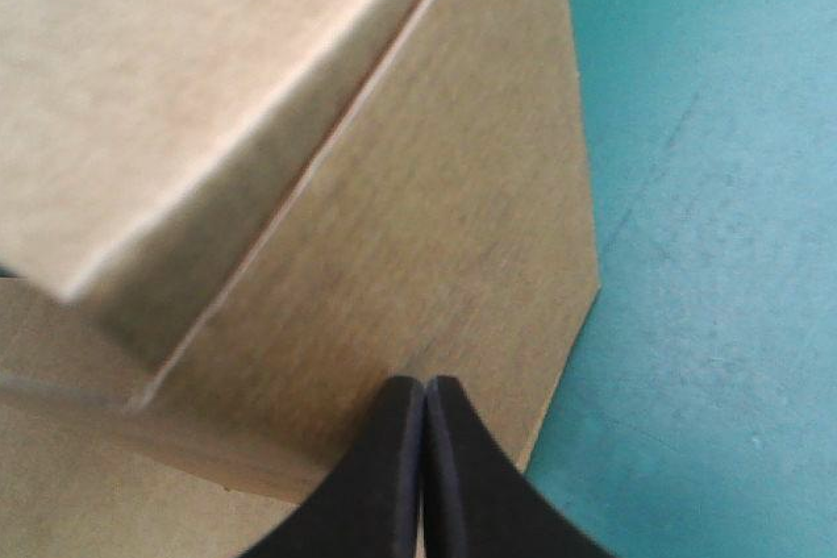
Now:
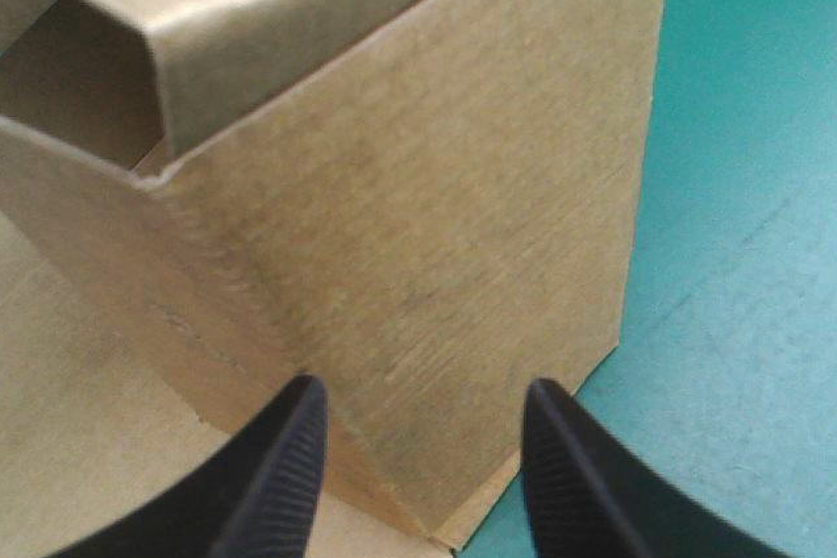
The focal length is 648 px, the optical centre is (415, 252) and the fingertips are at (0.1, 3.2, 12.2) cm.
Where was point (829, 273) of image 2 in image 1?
[750, 155]
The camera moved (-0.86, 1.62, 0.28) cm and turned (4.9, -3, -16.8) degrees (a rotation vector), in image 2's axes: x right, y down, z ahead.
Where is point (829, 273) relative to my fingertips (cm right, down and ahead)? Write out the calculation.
In image 1: (750, 155)
Lens distortion: small
Without the rotation = (750, 155) rotated by (-4.9, 3, 16.8) degrees = (799, 317)
Shift in y = 317 - 273 = 44 px
Pixels from centre = 317 - 252 = 65 px
Depth = (focal length × move down - pixels from centre × move ahead) / shift = (648 × 1.62 - 65 × 0.28) / 44 = (1049.76 - 18.2) / 44 = 1031.56 / 44 = 23.4 cm
Right of the camera ≈ 14.8 cm
Down from the camera ≈ 0.7 cm
From the fingertips = (right, down, depth) - fingertips = (14.8, 0.7, 23.4) - (0.1, 3.2, 12.2) = (14.7, -2.5, 11.2) cm
Between the fingers? no
